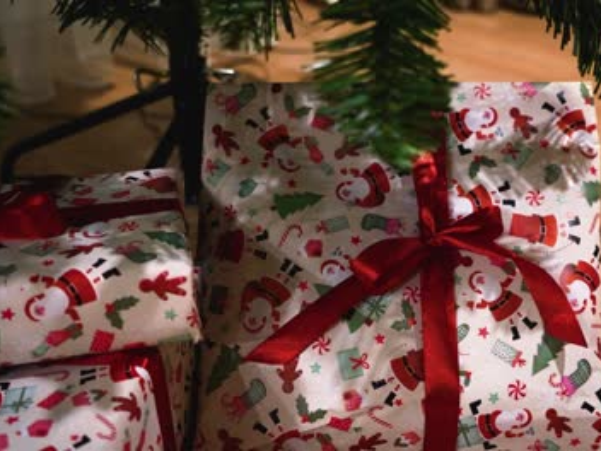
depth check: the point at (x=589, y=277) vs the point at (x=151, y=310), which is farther The point at (x=589, y=277)
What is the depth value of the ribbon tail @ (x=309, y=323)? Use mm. 909 millimetres
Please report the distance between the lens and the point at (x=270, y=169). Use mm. 958 millimetres
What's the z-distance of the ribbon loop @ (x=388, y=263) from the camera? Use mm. 906 millimetres
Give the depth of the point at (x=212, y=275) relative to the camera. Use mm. 945 millimetres
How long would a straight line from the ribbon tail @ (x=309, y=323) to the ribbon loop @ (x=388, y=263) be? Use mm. 74 millimetres
